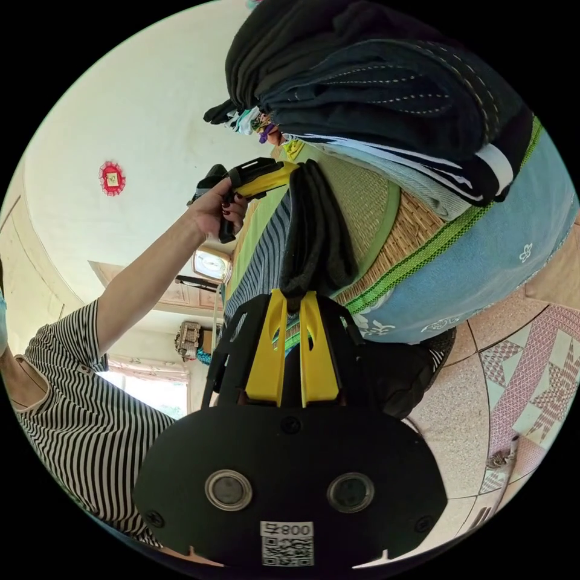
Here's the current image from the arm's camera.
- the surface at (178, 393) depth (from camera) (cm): 256
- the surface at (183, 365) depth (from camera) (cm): 268
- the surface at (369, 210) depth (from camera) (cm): 16
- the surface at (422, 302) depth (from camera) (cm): 14
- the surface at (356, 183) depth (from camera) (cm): 19
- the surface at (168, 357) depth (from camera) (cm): 266
